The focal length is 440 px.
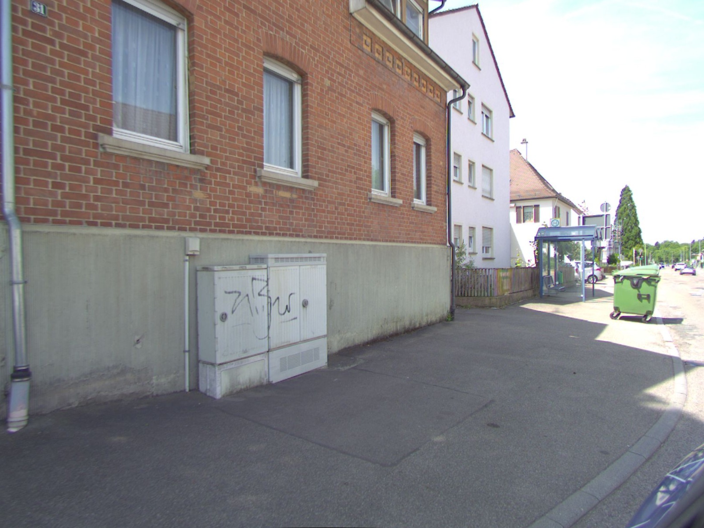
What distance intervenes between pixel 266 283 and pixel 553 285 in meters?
17.0

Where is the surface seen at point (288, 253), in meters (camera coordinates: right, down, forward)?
(-0.81, -0.13, 5.53)

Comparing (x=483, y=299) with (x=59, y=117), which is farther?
(x=483, y=299)

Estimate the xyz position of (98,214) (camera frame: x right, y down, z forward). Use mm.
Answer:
(-2288, -428, 3832)

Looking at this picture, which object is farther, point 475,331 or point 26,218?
point 475,331

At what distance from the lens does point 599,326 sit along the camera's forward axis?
10644mm

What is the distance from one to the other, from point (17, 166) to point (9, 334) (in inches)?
49.4

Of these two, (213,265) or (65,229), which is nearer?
(65,229)

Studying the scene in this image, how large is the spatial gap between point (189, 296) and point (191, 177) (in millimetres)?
1245

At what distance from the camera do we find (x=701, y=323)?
11.5 metres

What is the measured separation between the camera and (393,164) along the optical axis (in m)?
8.53

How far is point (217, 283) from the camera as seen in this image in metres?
4.44

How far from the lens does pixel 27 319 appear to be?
322 centimetres

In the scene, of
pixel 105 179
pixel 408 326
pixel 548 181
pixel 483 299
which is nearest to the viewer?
pixel 105 179

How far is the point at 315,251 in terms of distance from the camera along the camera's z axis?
6.27 meters

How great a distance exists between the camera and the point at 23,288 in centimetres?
320

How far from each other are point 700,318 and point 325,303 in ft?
37.6

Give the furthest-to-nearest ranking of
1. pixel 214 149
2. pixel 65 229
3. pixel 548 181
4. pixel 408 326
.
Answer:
pixel 548 181, pixel 408 326, pixel 214 149, pixel 65 229

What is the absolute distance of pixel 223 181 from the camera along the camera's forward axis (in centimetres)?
500

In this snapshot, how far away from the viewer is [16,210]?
3.23 metres

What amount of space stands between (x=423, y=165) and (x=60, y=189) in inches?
305

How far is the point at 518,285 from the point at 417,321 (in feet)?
27.9

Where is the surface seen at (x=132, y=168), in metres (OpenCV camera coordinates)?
(-2.10, -0.88, 4.08)
